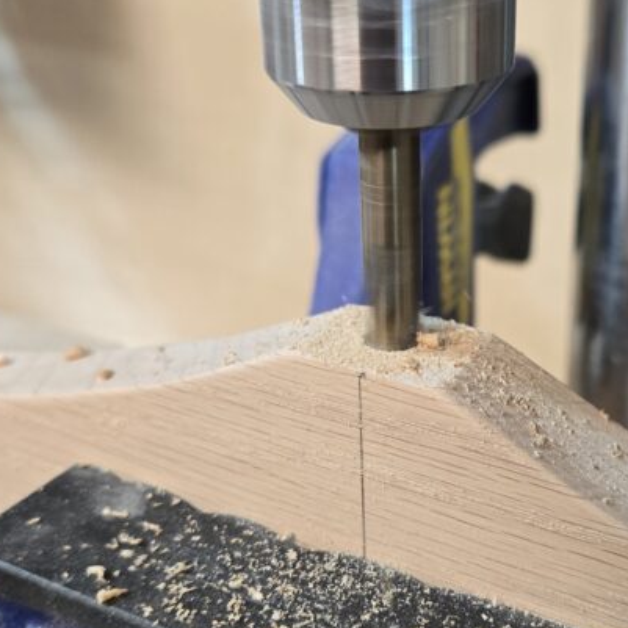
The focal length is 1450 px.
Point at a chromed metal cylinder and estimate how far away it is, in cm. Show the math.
Position in the image: (387, 27)
Edge pixels: (265, 27), (512, 24)
Size in pixels = √((512 − 265)² + (27 − 24)²) = 247 px
Physical size ≈ 3.1 cm
Distance from the camera = focal length × physical size ÷ size in pixels = 1450 × 3.1 ÷ 247 = 18.2 cm
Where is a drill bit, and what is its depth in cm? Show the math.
Position in the image: (392, 235)
Edge pixels: (389, 129), (393, 351)
Size in pixels = √((393 − 389)² + (351 − 129)²) = 222 px
Physical size ≈ 3.2 cm
Distance from the camera = focal length × physical size ÷ size in pixels = 1450 × 3.2 ÷ 222 = 20.9 cm
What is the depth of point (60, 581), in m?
0.222
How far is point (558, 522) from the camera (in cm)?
20.4
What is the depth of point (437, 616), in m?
0.215
